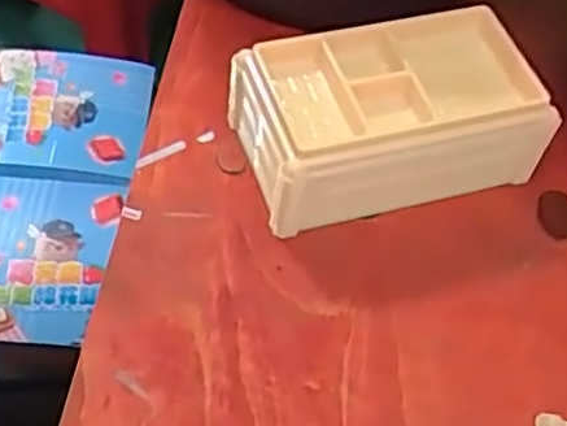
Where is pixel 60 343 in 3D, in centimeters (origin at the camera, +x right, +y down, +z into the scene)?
(-18.4, 10.7, 64.6)

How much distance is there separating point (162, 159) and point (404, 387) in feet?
0.552

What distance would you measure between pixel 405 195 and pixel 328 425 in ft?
0.409

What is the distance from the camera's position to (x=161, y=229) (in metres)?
0.396

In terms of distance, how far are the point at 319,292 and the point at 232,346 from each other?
5.0 centimetres

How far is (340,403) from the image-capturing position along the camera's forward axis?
1.154 ft

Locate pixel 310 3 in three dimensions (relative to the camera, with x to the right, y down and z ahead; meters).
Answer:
(0.015, -0.117, 0.472)

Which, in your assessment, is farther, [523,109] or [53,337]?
[53,337]

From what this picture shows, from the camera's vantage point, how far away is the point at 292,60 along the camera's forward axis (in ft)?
1.306

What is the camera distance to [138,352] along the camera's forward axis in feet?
1.157

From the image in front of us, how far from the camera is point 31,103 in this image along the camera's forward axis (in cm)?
77.3

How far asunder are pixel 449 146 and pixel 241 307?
0.122m

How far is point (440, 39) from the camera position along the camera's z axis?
429 mm

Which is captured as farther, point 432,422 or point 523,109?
point 523,109

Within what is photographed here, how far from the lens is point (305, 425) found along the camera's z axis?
344mm

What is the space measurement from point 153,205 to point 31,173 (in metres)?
0.369

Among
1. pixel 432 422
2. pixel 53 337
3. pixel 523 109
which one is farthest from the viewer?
pixel 53 337

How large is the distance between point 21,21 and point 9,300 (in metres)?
0.856

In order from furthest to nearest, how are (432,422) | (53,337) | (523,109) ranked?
(53,337) > (523,109) > (432,422)

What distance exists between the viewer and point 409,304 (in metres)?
0.384

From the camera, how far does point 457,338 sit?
0.375 m

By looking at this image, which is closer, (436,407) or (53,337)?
(436,407)

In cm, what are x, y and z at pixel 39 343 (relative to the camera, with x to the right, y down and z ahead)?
(-20.1, 10.7, 64.5)
